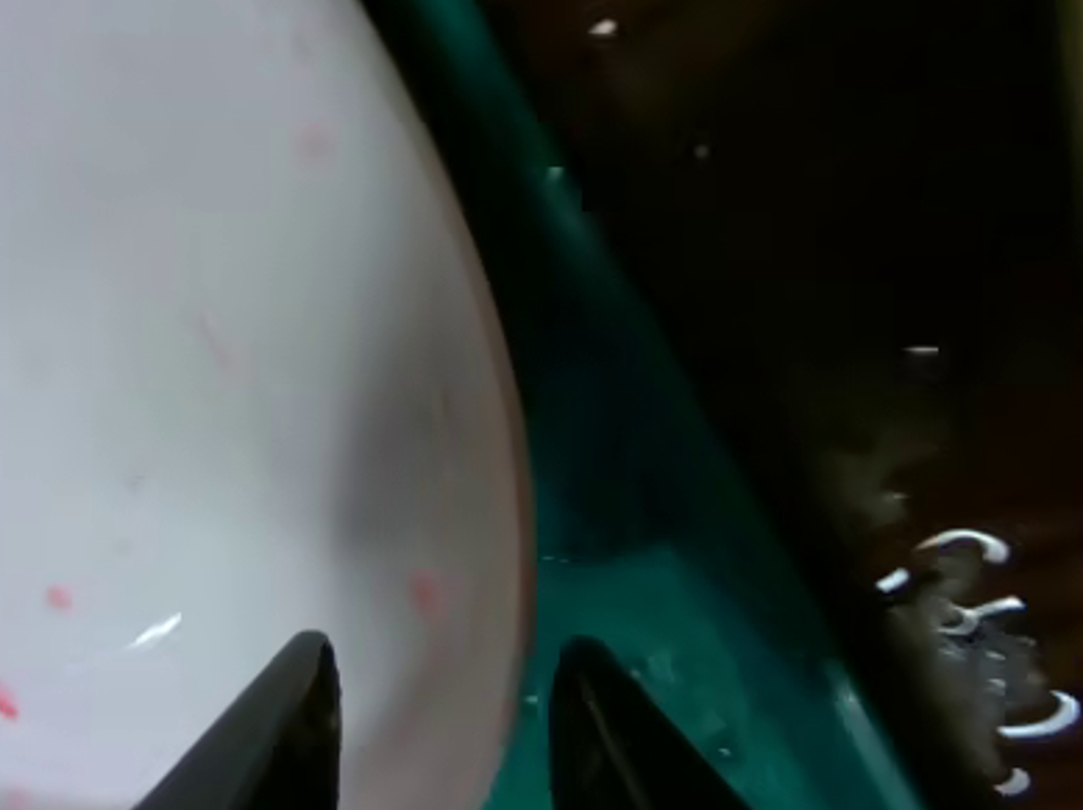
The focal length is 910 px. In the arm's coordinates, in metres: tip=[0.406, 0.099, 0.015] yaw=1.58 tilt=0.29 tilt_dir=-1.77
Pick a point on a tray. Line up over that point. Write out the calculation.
Tray: at (672, 608)
Going straight down, the gripper lands at: (478, 592)
Gap right in the image ~ 0.023 m
Gap up in the image ~ 0.000 m
Image right, in the arm's axes = (cos(yaw), sin(yaw)) = (cos(1.58), sin(1.58)) = (-0.009, 1.000)
Image up, in the arm's axes = (-sin(yaw), cos(yaw)) = (-1.000, -0.009)
Move = gap right * image right + gap up * image up = 0.023 * (-0.009, 1.000) + 0.000 * (-1.000, -0.009) = (0.000, 0.023) m
Goal = tip + move = (0.406, 0.099) + (0.000, 0.023) = (0.406, 0.122) m
Length of the move = sqrt(0.000**2 + 0.023**2) = 0.023 m
Lined up before the move (within 0.02 m)? 0.023 >= 0.02, so no
